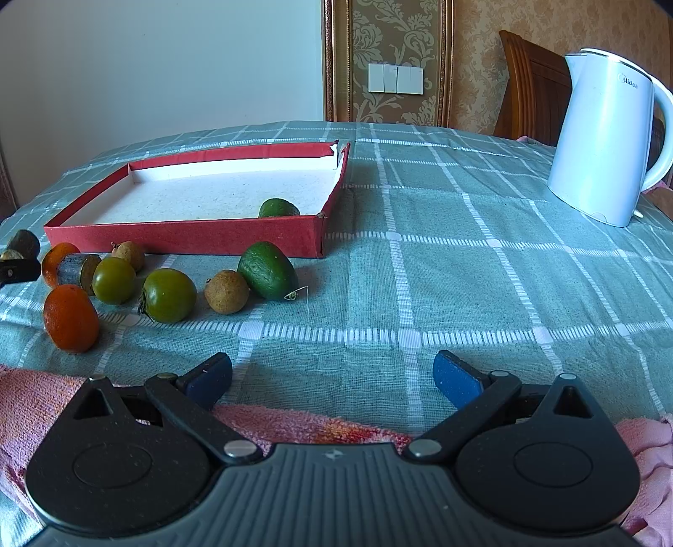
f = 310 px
Which of these is closer to the viewer: the oval green fruit near (267, 269) or the pink towel near (316, 421)? -> Closer: the pink towel
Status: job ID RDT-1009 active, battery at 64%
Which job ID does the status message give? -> The job ID is RDT-1009.
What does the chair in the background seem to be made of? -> The chair seems to be made of wood.
How much distance lies between the surface at (224, 213) and the pink towel near (316, 421), point to point? -> Roughly 23.8 cm in a straight line.
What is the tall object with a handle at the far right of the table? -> A white electric kettle
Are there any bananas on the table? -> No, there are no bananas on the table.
How far is the surface at (224, 213) from me, looking through this camera? -> 29.1 cm, roughly.
